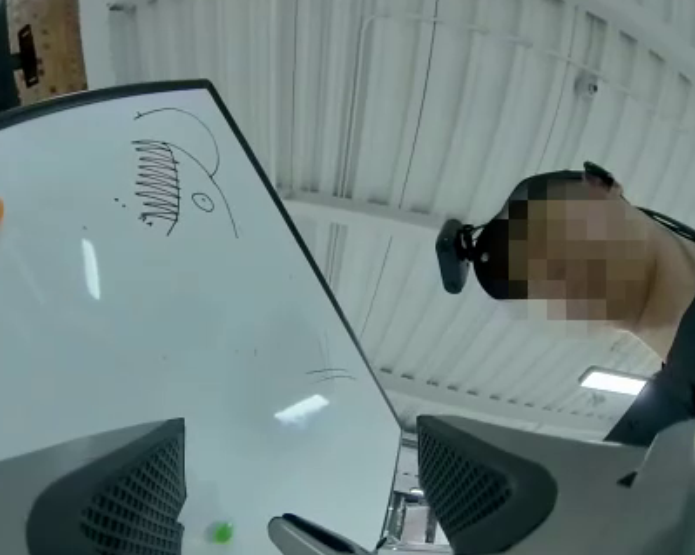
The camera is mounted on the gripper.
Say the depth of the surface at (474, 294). ~6.2 ft
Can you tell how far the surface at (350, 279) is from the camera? ~6.8 ft
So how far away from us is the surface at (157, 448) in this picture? ~0.2 ft
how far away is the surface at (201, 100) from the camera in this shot ~1.1 ft
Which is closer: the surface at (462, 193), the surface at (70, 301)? The surface at (70, 301)
